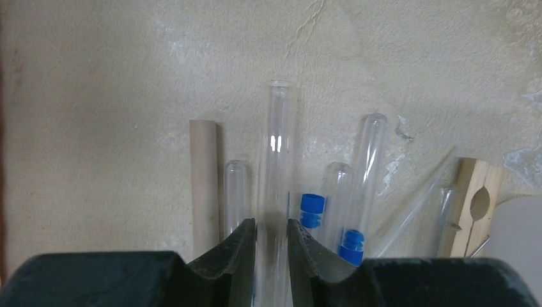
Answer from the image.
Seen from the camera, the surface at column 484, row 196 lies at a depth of 0.149 m.
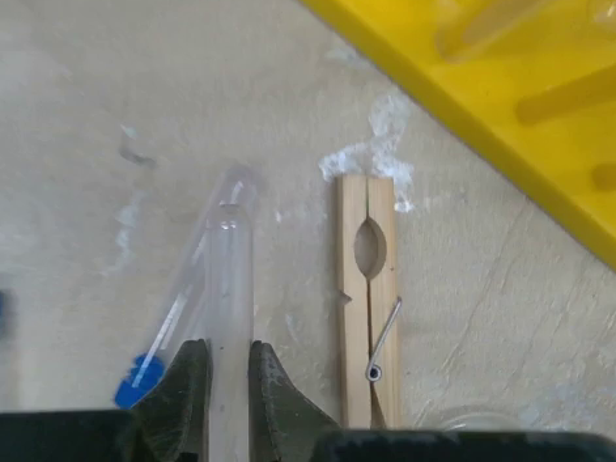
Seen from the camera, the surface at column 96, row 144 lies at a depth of 0.178 m.
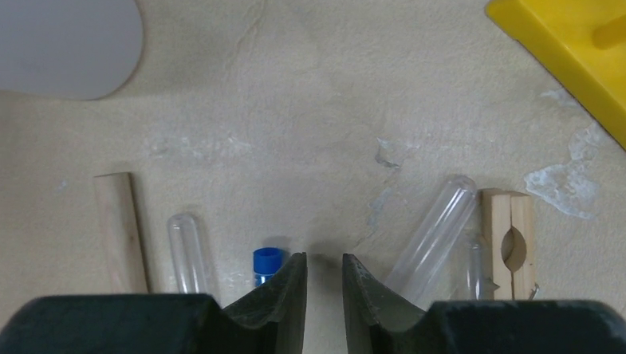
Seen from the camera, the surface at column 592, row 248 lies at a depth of 0.144 m.
